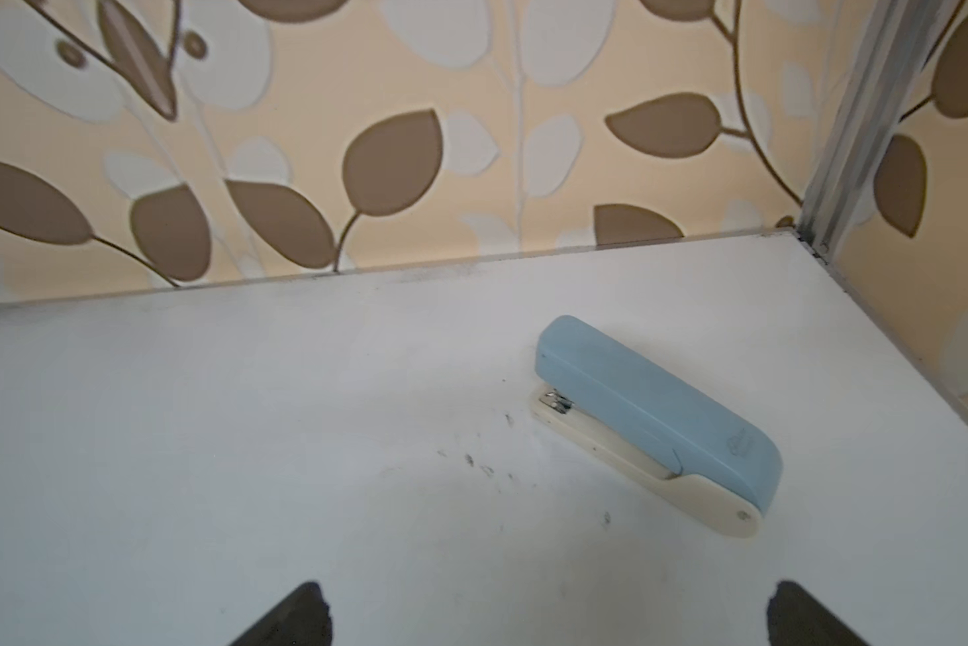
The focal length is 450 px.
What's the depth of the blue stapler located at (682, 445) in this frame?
approximately 23.2 cm
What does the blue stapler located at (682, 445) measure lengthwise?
approximately 14.1 cm
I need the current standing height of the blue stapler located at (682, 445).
approximately 6.3 cm
